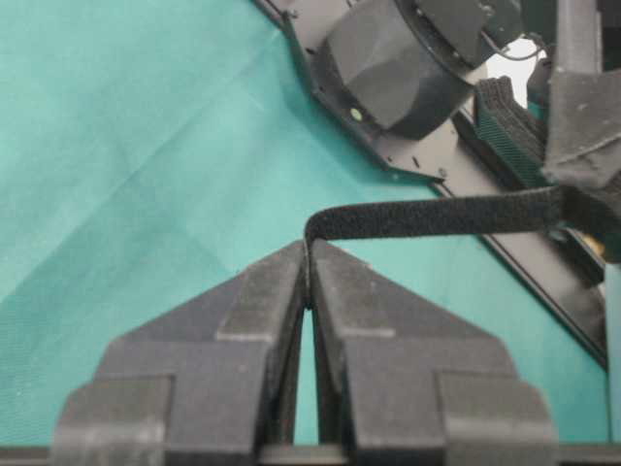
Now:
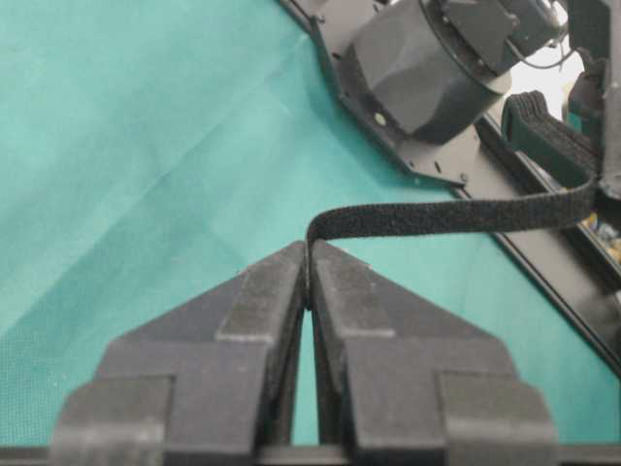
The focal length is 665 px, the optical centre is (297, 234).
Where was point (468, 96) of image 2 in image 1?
[444, 89]
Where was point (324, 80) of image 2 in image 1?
[298, 76]
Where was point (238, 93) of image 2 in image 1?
[209, 90]
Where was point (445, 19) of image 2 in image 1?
[419, 12]
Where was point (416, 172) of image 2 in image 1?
[395, 167]
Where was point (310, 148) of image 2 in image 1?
[285, 144]
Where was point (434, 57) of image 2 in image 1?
[409, 50]
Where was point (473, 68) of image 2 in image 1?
[448, 61]
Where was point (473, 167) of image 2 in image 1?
[452, 162]
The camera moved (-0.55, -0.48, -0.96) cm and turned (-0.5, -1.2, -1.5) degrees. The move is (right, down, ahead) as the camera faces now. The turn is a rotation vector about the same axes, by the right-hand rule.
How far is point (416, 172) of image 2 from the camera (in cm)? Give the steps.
Match in image 1: (395, 167)
Lens distortion: small
With the camera's turn undone = (395, 167) rotated by (0.5, 1.2, 1.5) degrees = (411, 164)
Shift in y = 164 - 172 = -8 px, too small to triangulate
Estimated depth ≈ 49.2 cm
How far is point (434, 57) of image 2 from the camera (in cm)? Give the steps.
Match in image 1: (409, 50)
Lens distortion: small
With the camera's turn undone = (409, 50) rotated by (0.5, 1.2, 1.5) degrees = (429, 46)
Shift in y = 46 - 57 = -11 px
Pixels from centre = 46 - 234 = -188 px
Depth = (focal length * move down - pixels from centre * move ahead) / shift = (665 * (-0.48) - (-188) * (-0.96)) / (-11) = (-319.2 - 180.48) / (-11) = -499.68 / (-11) = 45.4 cm
